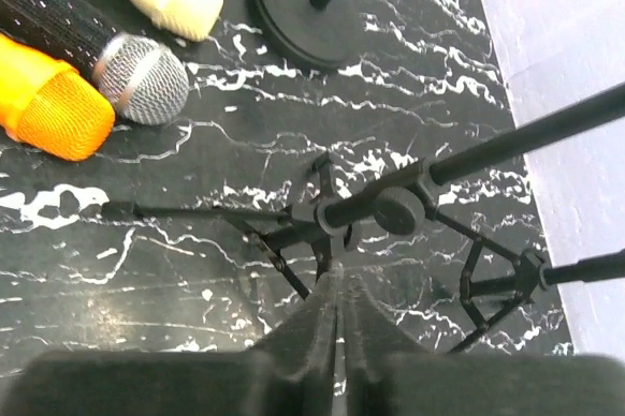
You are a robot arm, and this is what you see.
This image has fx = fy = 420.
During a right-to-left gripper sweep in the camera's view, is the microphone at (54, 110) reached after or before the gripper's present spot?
after

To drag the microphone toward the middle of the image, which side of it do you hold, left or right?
right

